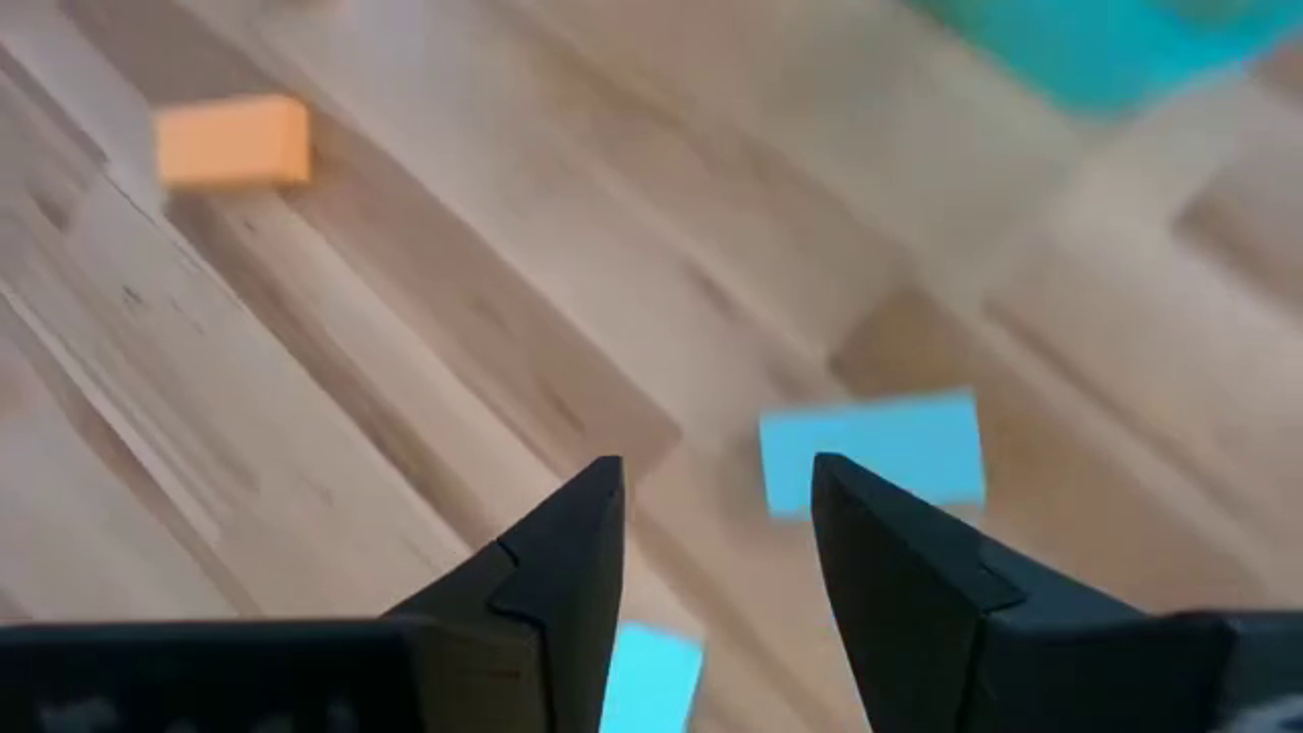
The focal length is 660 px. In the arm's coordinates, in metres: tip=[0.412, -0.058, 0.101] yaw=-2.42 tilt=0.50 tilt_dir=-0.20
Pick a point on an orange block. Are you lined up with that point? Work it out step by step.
Orange block: pixel (233, 141)
Going straight down, the gripper lands at: (798, 438)
Error right in the picture: about -0.217 m
Error up in the picture: about 0.112 m
Picture right, in the arm's axes = (cos(yaw), sin(yaw)) = (cos(-2.42), sin(-2.42)) = (-0.751, -0.661)
Picture up, in the arm's axes = (-sin(yaw), cos(yaw)) = (0.661, -0.751)
Move = error right * picture right + error up * picture up = -0.217 * (-0.751, -0.661) + 0.112 * (0.661, -0.751) = (0.237, 0.059) m
Goal = tip + move = (0.412, -0.058) + (0.237, 0.059) = (0.649, 0.001) m
Distance to move = sqrt(0.237^2 + 0.059^2) = 0.244 m
Lined up (within 0.02 m)? 0.244 >= 0.02, so no
